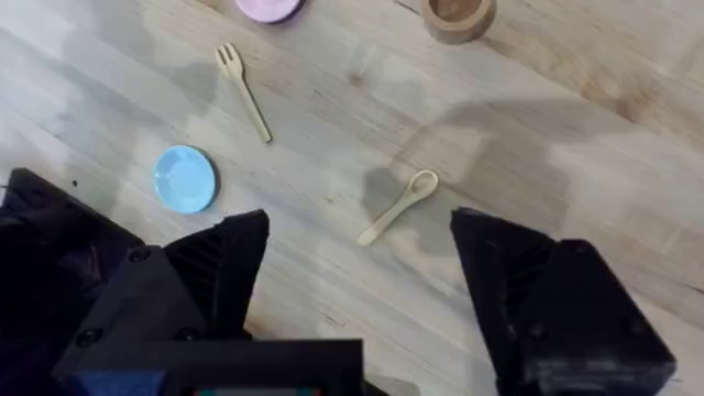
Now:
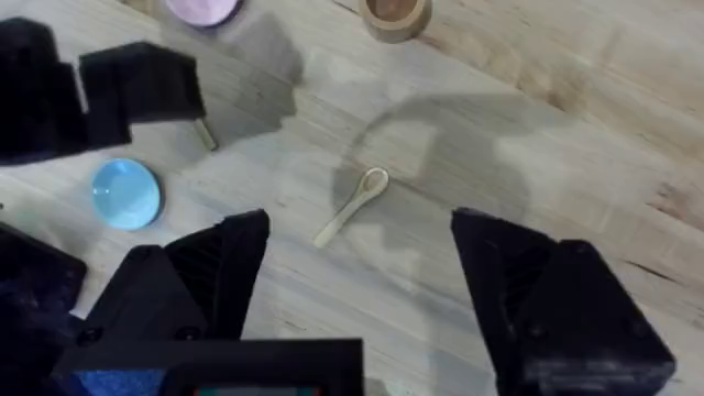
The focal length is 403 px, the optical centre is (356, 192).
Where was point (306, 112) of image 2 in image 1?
[360, 111]
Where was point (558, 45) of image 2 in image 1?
[631, 52]
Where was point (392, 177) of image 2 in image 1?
[442, 181]
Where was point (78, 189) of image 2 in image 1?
[142, 172]
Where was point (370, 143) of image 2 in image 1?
[422, 145]
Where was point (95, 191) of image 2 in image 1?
[157, 175]
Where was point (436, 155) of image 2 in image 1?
[489, 161]
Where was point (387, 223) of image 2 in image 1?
[434, 227]
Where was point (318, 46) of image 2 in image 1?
[376, 45]
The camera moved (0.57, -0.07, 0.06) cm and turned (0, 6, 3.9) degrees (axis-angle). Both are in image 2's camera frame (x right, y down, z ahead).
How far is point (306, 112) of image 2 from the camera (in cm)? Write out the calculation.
Match in image 1: (360, 111)
Lens distortion: small
Corrected for the turn = (360, 111) rotated by (0, -6, -3.9) degrees = (312, 112)
Shift in x = 312 - 306 = 6 px, too small to triangulate
Depth by eye: about 41.4 cm
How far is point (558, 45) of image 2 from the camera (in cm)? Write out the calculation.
Match in image 1: (631, 52)
Lens distortion: small
Corrected for the turn = (631, 52) rotated by (0, -6, -3.9) degrees = (564, 45)
Shift in x = 564 - 558 = 6 px, too small to triangulate
Depth by eye: about 38.1 cm
